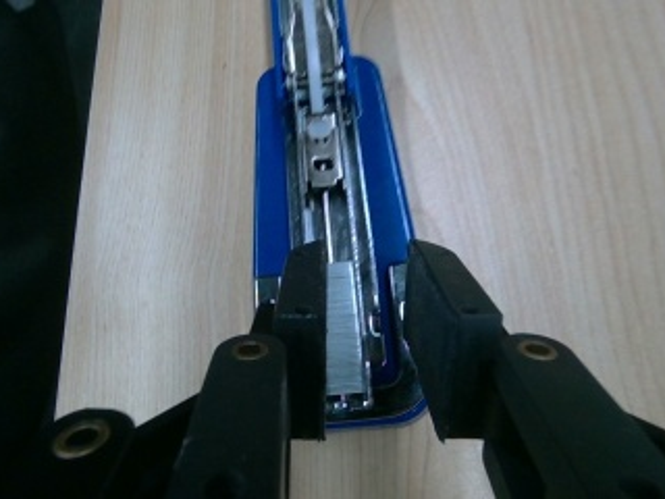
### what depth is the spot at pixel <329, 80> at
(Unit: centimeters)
14.8 centimeters

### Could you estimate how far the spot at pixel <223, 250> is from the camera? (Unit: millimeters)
168 millimeters

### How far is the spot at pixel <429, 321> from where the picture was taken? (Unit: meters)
0.081 meters

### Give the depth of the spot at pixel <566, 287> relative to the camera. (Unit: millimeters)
154 millimeters

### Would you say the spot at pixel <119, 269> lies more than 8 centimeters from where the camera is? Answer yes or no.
yes

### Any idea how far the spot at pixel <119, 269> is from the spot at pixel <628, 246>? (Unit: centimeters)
18.3 centimeters

